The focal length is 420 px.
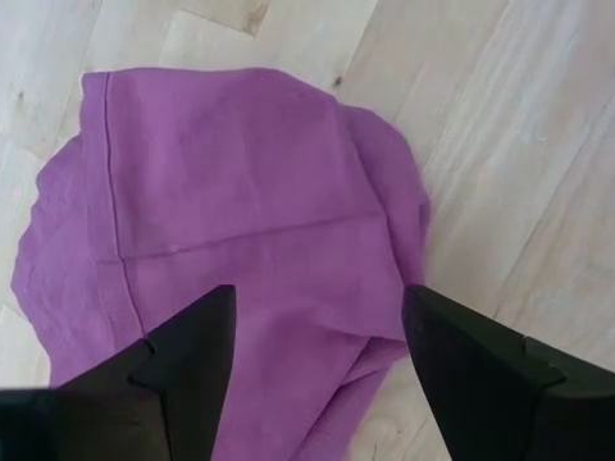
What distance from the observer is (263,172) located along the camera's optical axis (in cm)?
15.8

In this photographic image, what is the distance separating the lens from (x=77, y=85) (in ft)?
0.728

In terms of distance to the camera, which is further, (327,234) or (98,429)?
(327,234)

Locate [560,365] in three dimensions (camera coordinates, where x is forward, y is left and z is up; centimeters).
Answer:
(6.5, -3.9, -2.1)

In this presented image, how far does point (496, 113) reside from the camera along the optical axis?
0.540ft

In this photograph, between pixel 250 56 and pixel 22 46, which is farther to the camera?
pixel 22 46

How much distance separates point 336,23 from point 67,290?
0.558 feet

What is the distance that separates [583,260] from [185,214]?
0.504ft

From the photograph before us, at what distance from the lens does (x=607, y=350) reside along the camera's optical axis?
156mm

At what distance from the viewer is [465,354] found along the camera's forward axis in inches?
3.04

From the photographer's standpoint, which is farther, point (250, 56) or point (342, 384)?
point (250, 56)

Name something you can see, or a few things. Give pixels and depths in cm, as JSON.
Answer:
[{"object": "purple cloth", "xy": [244, 192], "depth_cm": 16.1}]

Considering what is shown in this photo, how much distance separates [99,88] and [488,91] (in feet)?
0.526

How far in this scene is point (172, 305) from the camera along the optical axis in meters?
0.174

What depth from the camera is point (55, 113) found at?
227 mm

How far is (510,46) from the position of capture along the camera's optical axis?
0.163 metres

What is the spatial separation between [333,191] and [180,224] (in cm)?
6.5

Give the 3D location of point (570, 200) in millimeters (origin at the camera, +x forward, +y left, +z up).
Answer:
(158, -97, 11)
